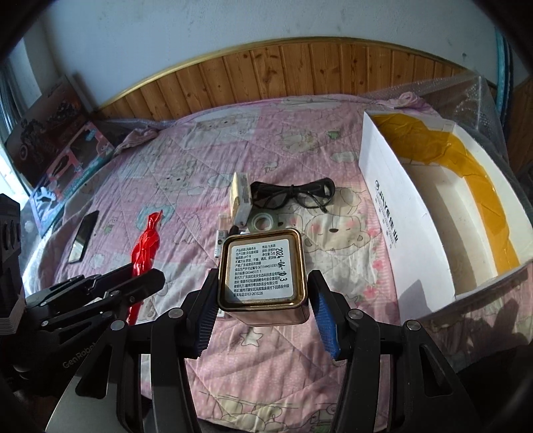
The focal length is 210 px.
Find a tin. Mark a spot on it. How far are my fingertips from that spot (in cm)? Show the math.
Where the fingertips would meet: at (265, 277), depth: about 12.9 cm
Tin: at (262, 271), depth: about 10.3 cm
Ahead = object depth - fingertip depth = 10.3 - 12.9 = -2.6 cm
Right of the fingertips: about -0.2 cm
Down from the fingertips: about -1.1 cm
Total distance = sqrt(ahead^2 + right^2 + down^2) = sqrt((-2.6)^2 + (-0.2)^2 + (-1.1)^2) = 2.8 cm
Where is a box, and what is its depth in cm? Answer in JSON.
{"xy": [399, 216], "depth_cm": 20.4}
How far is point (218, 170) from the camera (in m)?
0.44
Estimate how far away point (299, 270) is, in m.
0.10
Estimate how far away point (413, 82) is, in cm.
43.5
